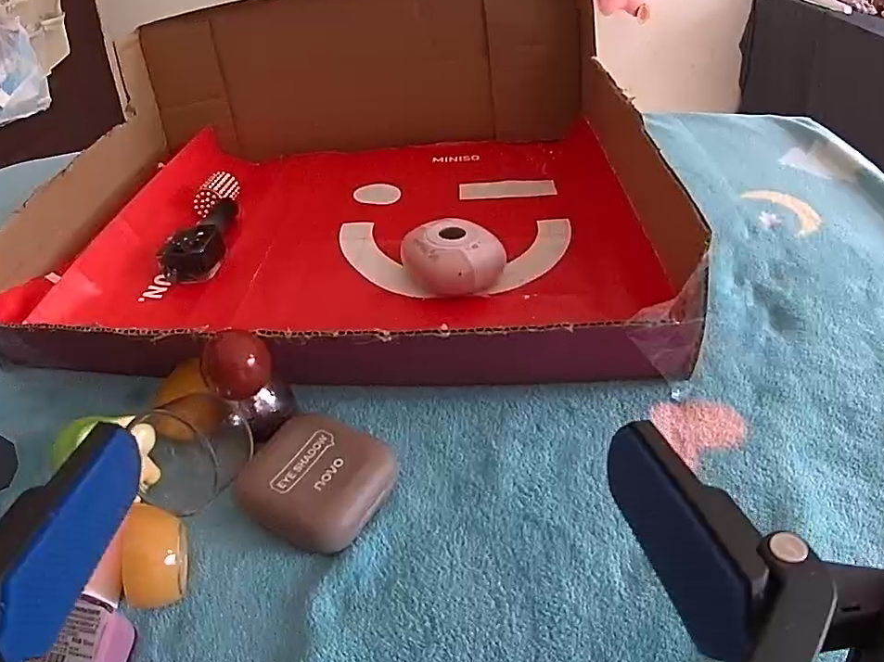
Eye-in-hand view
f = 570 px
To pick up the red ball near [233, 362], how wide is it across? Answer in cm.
~2.6 cm

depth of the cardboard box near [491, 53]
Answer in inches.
~15.3 in

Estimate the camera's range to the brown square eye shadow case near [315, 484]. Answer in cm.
~18.0 cm

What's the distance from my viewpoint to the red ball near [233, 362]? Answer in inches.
~7.6 in

